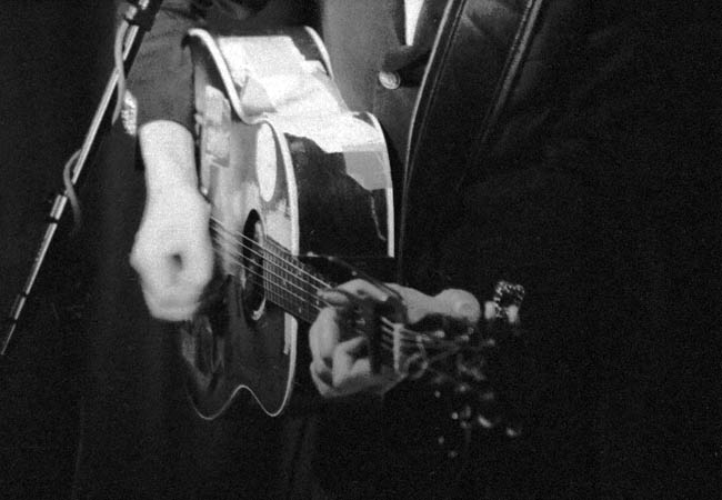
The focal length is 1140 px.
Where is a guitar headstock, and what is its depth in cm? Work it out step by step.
Position in the image: (464, 361)
Edge pixels: (447, 297), (484, 428)
Size in pixels = √((484 - 447)² + (428 - 297)²) = 136 px
Physical size ≈ 10.7 cm
Distance from the camera = focal length · physical size / size in pixels = 1140 · 10.7 / 136 = 89.7 cm
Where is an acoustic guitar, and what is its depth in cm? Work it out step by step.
Position in the image: (298, 228)
Edge pixels: (241, 38), (458, 418)
Size in pixels = √((458 - 241)² + (418 - 38)²) = 438 px
Physical size ≈ 40.9 cm
Distance from the camera = focal length · physical size / size in pixels = 1140 · 40.9 / 438 = 106.5 cm
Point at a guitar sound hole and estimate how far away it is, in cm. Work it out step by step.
Position in the image: (252, 269)
Edge pixels: (253, 212), (253, 320)
Size in pixels = 320 - 212 = 108 px
Physical size ≈ 10.3 cm
Distance from the camera = focal length · physical size / size in pixels = 1140 · 10.3 / 108 = 108.7 cm
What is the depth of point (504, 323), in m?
0.894
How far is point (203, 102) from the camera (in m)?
1.201
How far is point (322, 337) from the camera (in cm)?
96.9
